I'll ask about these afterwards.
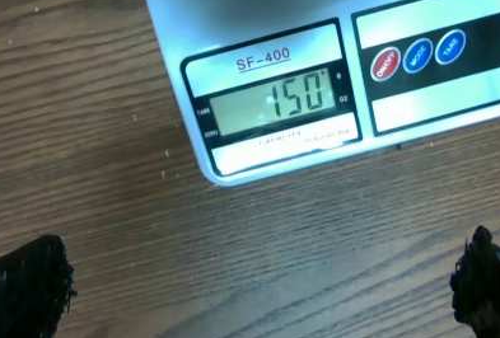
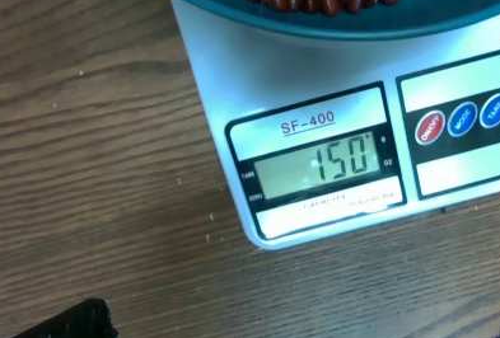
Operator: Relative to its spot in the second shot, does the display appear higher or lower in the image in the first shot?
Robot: Higher
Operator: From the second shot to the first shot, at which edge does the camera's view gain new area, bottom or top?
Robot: Bottom
